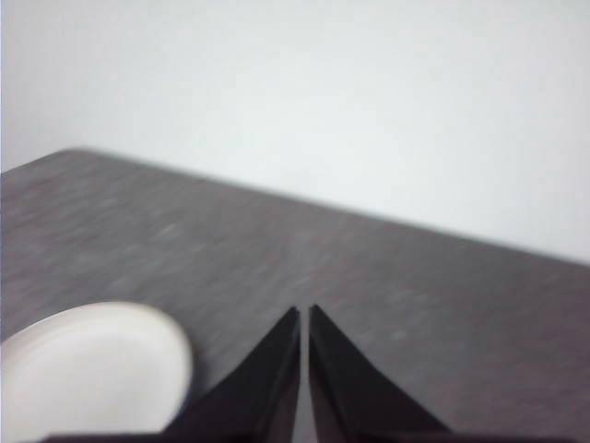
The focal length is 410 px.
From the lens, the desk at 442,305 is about 22.8 in away.
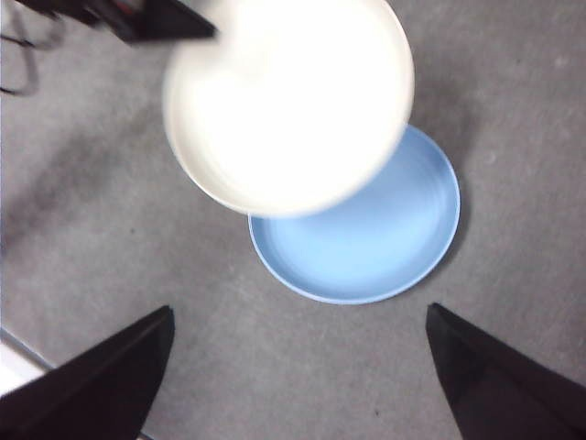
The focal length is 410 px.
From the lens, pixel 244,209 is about 12.9 in away.
